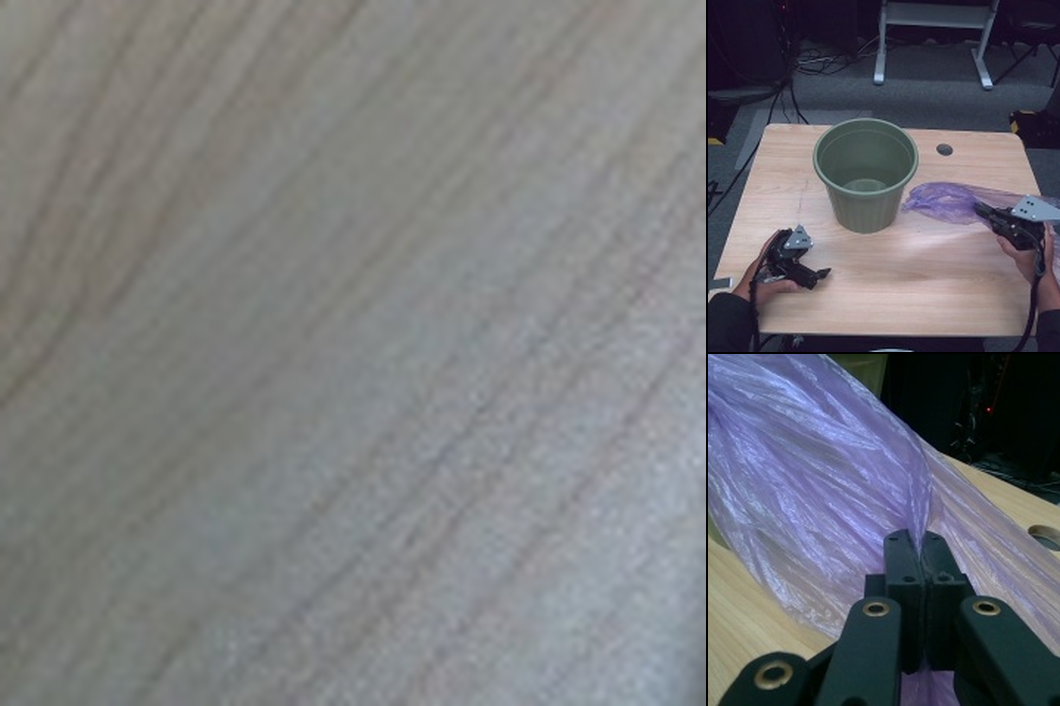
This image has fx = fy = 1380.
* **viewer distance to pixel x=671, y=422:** 10.4 centimeters
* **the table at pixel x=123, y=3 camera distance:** 11.0 centimeters
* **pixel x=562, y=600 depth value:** 9.8 centimeters
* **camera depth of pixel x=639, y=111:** 11.3 centimeters
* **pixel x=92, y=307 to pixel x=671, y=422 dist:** 4.2 centimeters
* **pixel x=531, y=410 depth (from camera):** 10.3 centimeters
